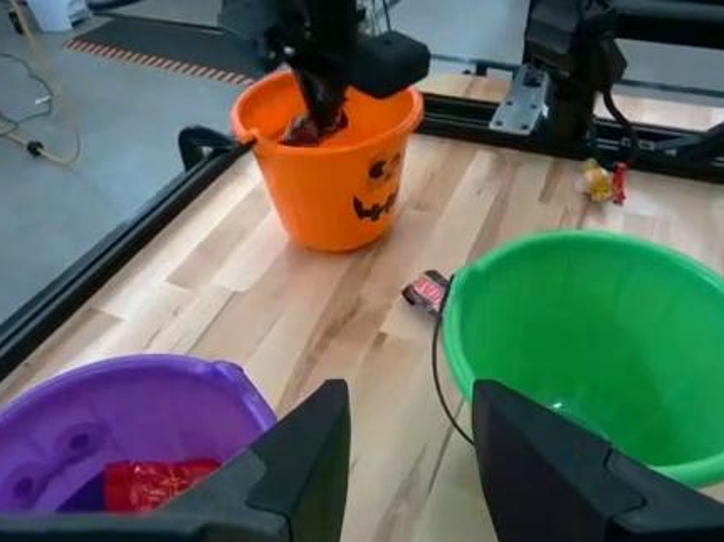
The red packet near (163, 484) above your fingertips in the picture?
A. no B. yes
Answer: A
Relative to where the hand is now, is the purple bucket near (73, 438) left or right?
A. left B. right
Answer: A
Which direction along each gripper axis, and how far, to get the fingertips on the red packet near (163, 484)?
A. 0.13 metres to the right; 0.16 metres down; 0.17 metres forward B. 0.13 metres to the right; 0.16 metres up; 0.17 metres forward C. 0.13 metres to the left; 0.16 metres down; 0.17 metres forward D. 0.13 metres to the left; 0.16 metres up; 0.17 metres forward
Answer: C
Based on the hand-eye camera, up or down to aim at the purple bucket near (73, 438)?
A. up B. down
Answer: B
